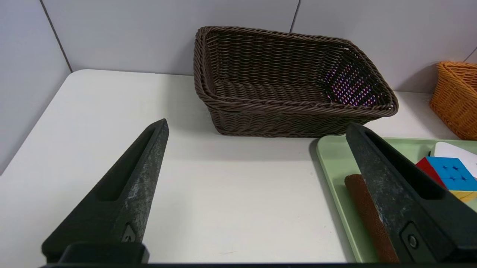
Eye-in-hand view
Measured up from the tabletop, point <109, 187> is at 0.216 m.
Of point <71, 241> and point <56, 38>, point <71, 241> is higher.
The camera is 0.289 m above the tabletop.
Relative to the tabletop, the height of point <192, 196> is 0.000 m.
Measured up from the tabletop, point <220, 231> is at 0.000 m.
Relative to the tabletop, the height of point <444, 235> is 0.231 m.
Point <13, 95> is 0.051 m above the tabletop.
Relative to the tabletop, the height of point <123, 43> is 0.058 m.
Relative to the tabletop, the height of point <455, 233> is 0.232 m.
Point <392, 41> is 0.113 m above the tabletop.
